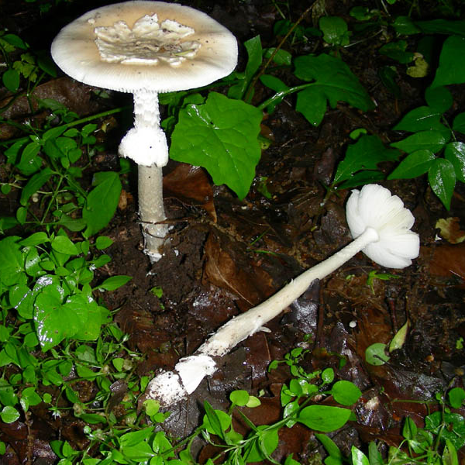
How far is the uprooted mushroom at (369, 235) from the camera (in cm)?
42.0
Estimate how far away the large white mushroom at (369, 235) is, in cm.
42.0
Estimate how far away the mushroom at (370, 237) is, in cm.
42.0
